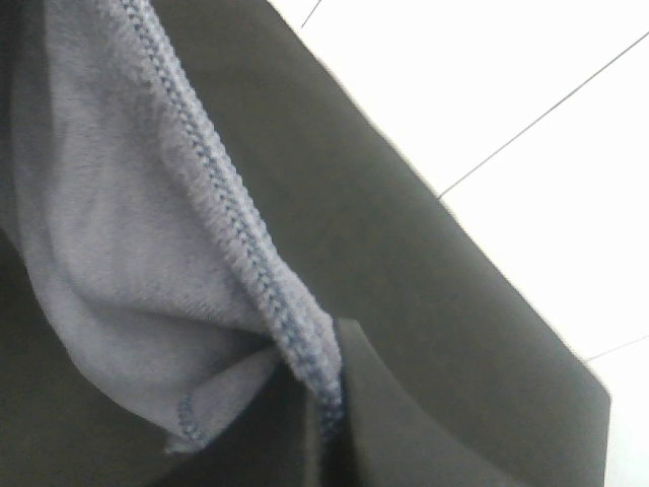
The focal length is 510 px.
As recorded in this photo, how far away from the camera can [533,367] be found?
62.6 centimetres

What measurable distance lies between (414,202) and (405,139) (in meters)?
0.081

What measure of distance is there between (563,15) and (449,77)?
0.417 ft

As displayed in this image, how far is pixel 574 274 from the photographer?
2.082 ft

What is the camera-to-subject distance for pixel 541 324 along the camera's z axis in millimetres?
681

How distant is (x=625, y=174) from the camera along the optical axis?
53.8 centimetres

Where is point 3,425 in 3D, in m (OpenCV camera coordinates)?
(-0.203, 0.126, 0.324)

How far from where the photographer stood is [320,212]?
0.549 metres

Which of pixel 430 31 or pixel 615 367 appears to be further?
pixel 615 367

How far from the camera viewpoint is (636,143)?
0.516 m

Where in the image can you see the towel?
(112, 202)

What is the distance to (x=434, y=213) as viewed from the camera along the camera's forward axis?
0.655m

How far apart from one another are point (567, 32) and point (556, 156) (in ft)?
0.438

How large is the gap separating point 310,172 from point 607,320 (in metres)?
0.421

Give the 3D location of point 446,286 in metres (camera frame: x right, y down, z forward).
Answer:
(0.146, 0.073, 0.608)

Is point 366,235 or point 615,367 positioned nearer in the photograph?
point 366,235

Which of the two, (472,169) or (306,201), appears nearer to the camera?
(306,201)

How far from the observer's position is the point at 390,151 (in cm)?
65.6
